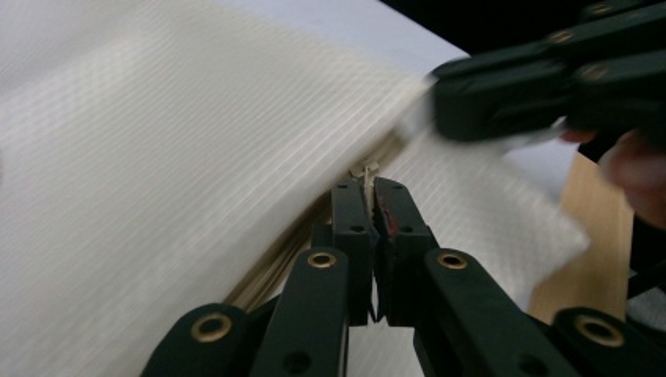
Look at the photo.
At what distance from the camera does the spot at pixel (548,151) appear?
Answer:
25.9 cm
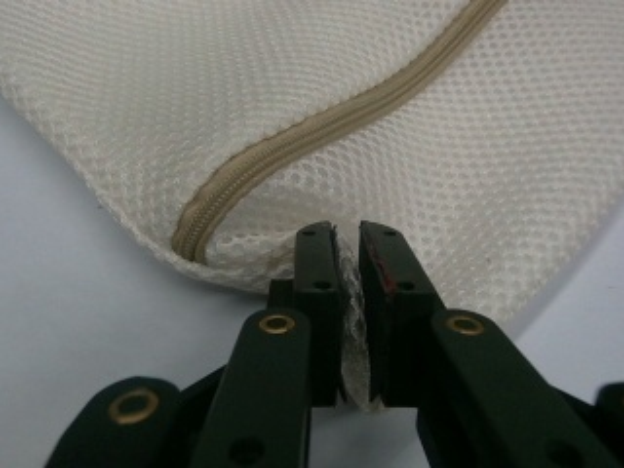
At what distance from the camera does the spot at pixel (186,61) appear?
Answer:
17.2 cm
